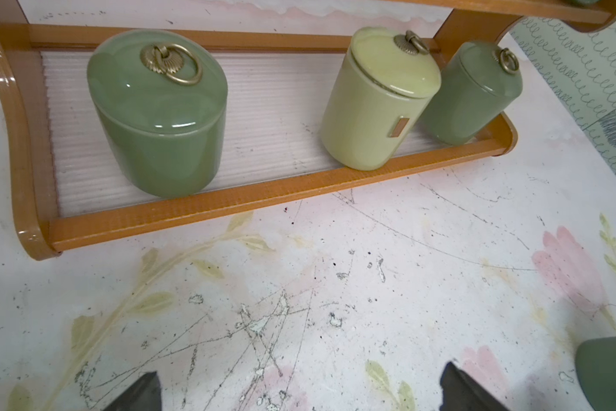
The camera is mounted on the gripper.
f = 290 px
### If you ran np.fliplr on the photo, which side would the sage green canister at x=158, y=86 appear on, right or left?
right

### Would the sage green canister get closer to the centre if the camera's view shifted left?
yes

